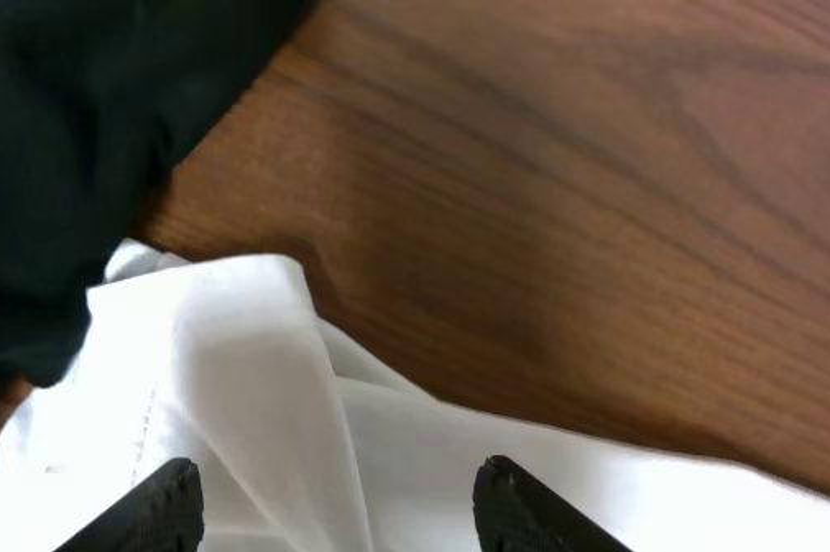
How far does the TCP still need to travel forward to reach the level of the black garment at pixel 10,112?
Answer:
about 5.8 centimeters
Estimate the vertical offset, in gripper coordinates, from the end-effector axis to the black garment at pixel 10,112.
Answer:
up: 5.7 centimeters
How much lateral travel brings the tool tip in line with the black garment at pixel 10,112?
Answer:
left: 7.6 centimeters
